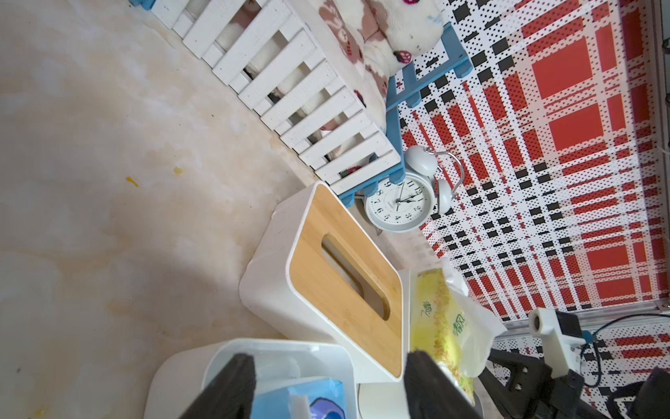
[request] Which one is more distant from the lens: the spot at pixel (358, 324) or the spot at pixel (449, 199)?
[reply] The spot at pixel (449, 199)
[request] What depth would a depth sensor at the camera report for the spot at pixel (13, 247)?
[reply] 5.0 in
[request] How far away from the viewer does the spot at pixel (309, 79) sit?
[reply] 10.9 in
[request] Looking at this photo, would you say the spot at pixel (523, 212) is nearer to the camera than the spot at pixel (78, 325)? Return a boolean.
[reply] False
